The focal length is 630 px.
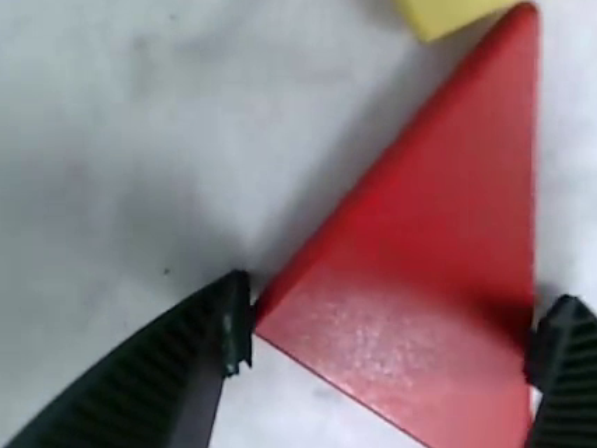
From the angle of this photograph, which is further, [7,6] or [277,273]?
[277,273]

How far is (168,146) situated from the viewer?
12.4cm

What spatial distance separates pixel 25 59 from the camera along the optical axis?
11.5 cm

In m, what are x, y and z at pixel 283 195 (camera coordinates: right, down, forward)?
(-0.003, -0.006, 0.129)

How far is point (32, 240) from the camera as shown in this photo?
0.429ft

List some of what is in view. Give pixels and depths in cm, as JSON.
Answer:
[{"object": "red triangle", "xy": [421, 301], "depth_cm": 12.8}]

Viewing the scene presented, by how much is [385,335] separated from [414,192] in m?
0.030

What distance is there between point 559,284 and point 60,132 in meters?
0.108

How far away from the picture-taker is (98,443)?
8.8 centimetres

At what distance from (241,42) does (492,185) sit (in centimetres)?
5.5

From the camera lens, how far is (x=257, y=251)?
0.135 metres

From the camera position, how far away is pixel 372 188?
124 millimetres

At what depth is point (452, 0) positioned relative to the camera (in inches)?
4.08

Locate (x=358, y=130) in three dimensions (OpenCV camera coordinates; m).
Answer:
(0.012, -0.018, 0.124)

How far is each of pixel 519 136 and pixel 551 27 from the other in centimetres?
2.0

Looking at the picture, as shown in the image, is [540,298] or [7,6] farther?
[540,298]

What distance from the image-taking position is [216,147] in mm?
124
